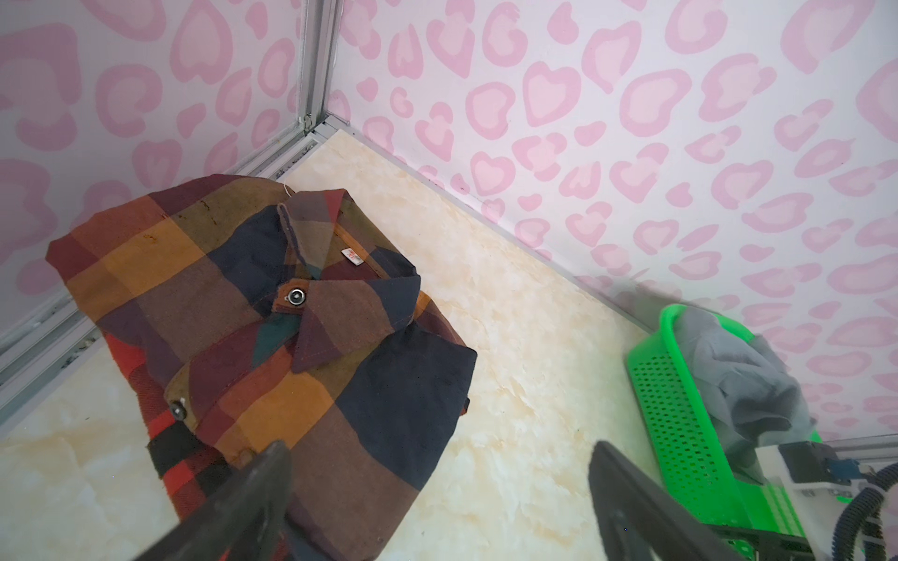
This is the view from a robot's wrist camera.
TCP to the plaid shirt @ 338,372 along tool axis: 11.5 cm
fingers to the green basket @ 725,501 forward along the gripper's pointing direction: 13.8 cm
the green basket horizontal offset from tool tip: right: 31.5 cm
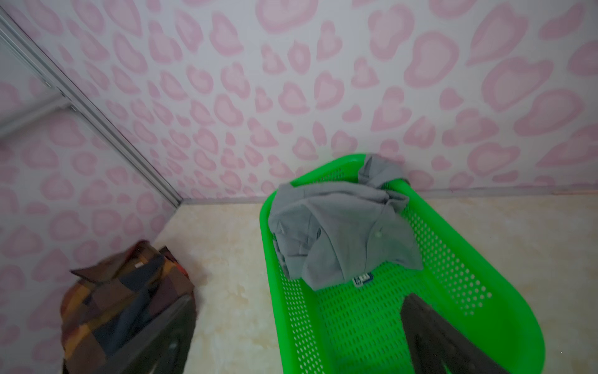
TCP to the gray cloth @ 339,227 along tool axis: 19.8 cm
fingers to the green basket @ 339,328 forward along the gripper's pointing direction: 14.4 cm
the gray cloth @ 339,227 horizontal offset from tool tip: right: 6.8 cm
